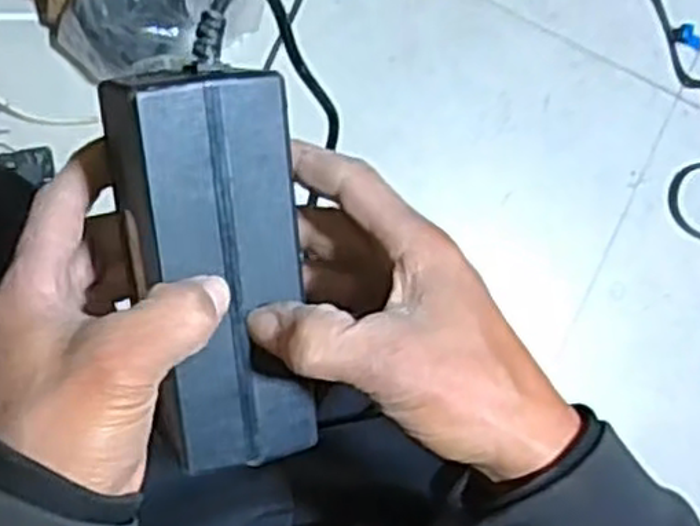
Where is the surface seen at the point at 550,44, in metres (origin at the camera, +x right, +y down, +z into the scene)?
(0.204, -0.220, 0.996)

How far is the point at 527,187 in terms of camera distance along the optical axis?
0.982 metres

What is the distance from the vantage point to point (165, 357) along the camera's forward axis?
31.3cm

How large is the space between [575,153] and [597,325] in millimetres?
180

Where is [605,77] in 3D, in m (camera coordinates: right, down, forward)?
(0.260, -0.185, 0.994)

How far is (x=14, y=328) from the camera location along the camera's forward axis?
0.332 meters

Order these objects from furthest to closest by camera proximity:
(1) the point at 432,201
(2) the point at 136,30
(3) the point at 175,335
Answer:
(1) the point at 432,201 → (2) the point at 136,30 → (3) the point at 175,335

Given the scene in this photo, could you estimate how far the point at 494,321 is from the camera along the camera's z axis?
0.357m

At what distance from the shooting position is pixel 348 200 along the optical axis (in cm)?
37.4

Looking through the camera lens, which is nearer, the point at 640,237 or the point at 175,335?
the point at 175,335

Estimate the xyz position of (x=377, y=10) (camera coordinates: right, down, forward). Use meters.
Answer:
(0.025, -0.252, 0.978)

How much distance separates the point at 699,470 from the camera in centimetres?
97.5

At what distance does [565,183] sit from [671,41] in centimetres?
18.2

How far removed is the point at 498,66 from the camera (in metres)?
0.991

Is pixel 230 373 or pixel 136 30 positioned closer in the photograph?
pixel 230 373

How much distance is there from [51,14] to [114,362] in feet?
2.264

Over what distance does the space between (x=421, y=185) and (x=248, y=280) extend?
2.093 feet

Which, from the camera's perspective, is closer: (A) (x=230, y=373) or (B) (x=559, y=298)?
(A) (x=230, y=373)

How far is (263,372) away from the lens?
360mm

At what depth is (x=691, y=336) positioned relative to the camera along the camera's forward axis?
98.2 cm

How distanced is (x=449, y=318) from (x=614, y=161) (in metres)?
0.703

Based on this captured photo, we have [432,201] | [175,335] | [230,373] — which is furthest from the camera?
[432,201]

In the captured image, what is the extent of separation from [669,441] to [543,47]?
430 millimetres
